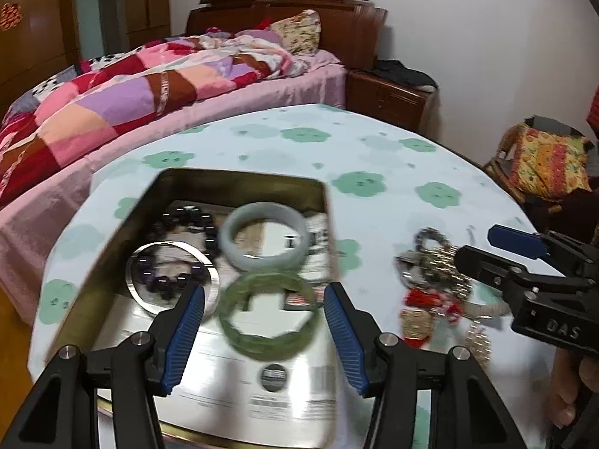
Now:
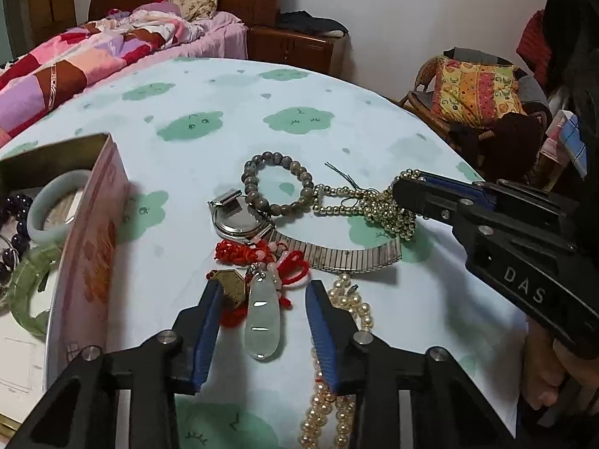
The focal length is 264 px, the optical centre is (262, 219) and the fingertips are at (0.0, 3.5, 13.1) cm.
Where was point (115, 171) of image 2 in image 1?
[328, 216]
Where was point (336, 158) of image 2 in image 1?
[467, 234]
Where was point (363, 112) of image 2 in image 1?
[480, 193]
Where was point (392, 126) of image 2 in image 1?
[499, 209]
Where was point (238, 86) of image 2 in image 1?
[386, 150]
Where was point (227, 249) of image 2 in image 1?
[415, 296]
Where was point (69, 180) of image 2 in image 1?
[263, 210]
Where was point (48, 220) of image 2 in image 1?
[237, 242]
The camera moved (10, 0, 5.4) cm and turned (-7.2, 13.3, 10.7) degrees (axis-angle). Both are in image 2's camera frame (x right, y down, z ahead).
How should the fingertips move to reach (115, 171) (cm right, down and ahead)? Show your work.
In image 1: (328, 216)
Lens distortion: too large to triangulate
Depth by eye ≈ 15.9 cm
Right of the camera ≈ -10.2 cm
Down from the camera ≈ -3.3 cm
From the fingertips = (right, down, depth) − fingertips = (-10.2, -3.3, 15.9) − (0.0, 3.5, 13.1) = (-10.2, -6.8, 2.8) cm
Between the fingers? no
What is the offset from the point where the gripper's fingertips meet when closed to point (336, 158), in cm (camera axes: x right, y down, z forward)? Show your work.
In image 1: (467, 234)
Lens distortion: too large to triangulate
Depth by eye ≈ 21.3 cm
Right of the camera ≈ 6.2 cm
Down from the camera ≈ -5.1 cm
From the fingertips = (right, down, depth) − fingertips = (6.2, -5.1, 21.3) − (0.0, 3.5, 13.1) = (6.2, -8.6, 8.2) cm
Between the fingers? no
